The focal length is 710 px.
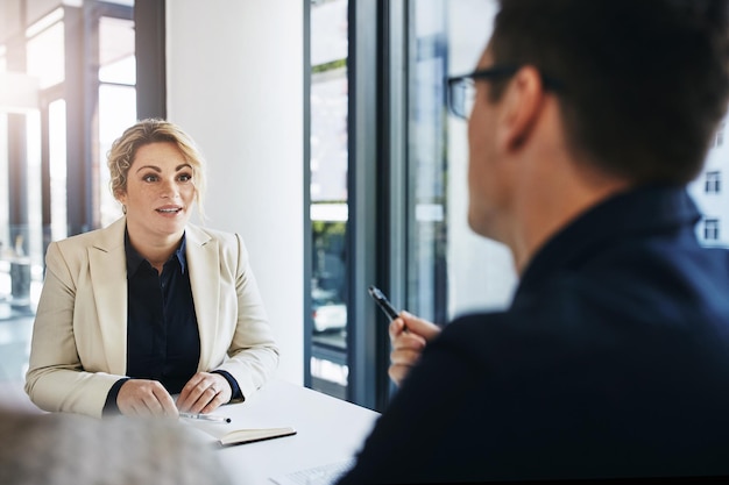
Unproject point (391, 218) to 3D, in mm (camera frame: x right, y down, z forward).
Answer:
(118, -105, 3059)

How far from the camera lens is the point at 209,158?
2629 millimetres

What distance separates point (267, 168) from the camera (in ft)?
9.15

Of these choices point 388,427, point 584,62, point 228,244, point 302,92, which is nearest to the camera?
point 388,427

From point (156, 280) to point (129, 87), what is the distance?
0.90m

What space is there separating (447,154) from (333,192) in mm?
545

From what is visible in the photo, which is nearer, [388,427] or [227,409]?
[388,427]

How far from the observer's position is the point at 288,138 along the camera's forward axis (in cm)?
285

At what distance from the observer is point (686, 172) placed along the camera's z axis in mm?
690

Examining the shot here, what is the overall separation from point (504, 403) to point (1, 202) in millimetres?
2105

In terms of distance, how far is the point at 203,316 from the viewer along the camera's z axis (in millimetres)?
2018

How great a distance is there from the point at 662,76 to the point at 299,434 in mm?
1140

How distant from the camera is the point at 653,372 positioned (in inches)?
21.8

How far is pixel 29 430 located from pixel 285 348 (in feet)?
8.42

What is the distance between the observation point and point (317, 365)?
3176 millimetres

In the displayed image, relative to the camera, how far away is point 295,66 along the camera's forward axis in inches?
113

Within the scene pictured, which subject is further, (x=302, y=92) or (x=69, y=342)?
(x=302, y=92)

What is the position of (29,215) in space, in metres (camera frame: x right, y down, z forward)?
(-1.06, -0.09, 2.26)

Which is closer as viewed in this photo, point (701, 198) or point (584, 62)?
point (584, 62)

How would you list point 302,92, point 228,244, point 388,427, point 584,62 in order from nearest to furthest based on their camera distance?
1. point 388,427
2. point 584,62
3. point 228,244
4. point 302,92

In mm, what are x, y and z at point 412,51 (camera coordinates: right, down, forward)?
(206, -814, 3031)

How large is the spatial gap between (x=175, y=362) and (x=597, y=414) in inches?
63.4

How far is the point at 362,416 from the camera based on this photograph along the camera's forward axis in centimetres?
172
